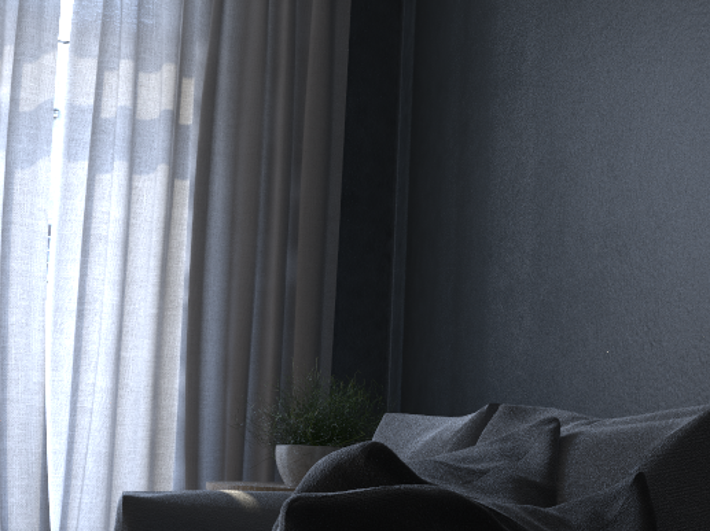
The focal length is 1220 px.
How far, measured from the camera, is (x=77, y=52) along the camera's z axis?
4.10m

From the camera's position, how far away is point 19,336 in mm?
3872

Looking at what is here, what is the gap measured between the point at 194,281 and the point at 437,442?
1.97 m

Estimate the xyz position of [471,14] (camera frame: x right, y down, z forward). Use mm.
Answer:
(339, -729, 3531)

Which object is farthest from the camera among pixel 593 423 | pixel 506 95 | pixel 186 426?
pixel 186 426

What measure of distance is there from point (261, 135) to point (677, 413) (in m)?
2.88

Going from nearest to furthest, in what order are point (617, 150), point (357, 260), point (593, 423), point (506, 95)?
point (593, 423), point (617, 150), point (506, 95), point (357, 260)

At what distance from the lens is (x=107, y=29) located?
4083 millimetres

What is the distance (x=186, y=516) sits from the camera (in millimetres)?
2792

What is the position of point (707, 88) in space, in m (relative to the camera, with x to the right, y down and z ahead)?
(0.58, -0.29, 1.98)

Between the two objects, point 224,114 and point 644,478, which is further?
point 224,114

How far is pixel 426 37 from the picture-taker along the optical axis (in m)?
4.11

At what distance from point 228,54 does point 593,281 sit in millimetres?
2133

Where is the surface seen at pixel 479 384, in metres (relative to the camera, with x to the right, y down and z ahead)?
(0.33, 0.31, 3.17)

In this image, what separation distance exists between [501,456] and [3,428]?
8.66ft

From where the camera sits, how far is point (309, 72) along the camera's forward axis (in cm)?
420

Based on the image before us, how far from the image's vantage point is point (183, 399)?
157 inches

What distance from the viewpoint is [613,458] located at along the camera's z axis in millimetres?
1345

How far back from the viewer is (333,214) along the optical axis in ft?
13.7

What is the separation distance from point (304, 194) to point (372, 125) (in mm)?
467

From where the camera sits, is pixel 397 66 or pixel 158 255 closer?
pixel 158 255

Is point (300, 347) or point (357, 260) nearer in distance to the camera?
point (300, 347)

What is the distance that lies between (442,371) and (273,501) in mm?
865
